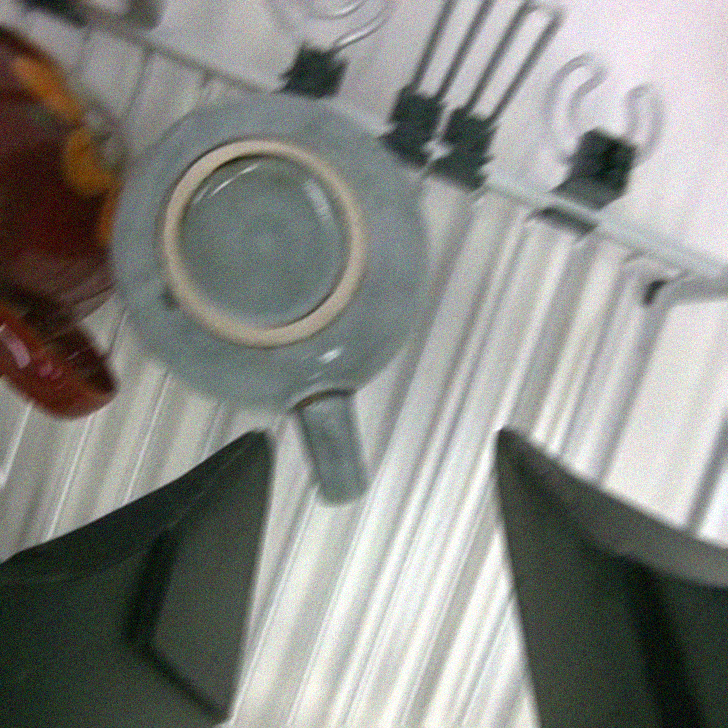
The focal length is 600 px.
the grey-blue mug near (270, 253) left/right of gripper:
Left.
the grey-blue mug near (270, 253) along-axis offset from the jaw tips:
4.2 cm.
